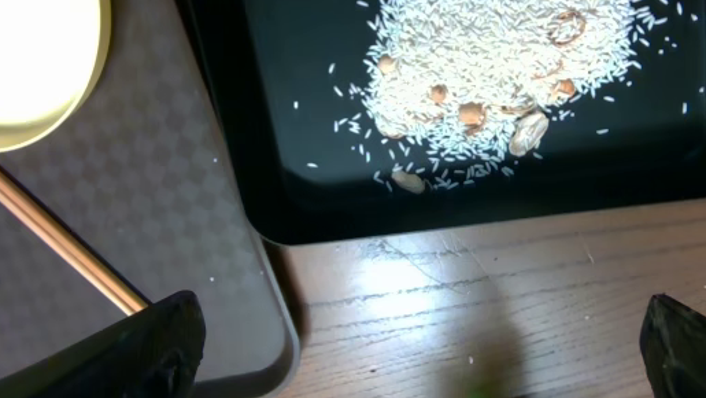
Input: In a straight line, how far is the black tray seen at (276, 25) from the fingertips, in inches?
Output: 8.4in
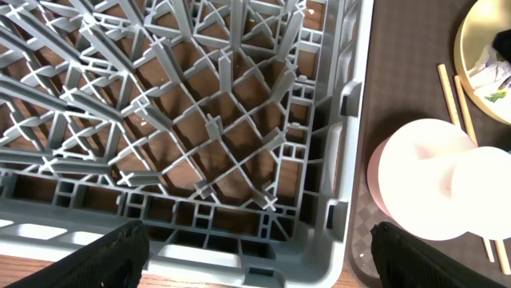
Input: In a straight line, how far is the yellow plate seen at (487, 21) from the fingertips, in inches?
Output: 16.1in
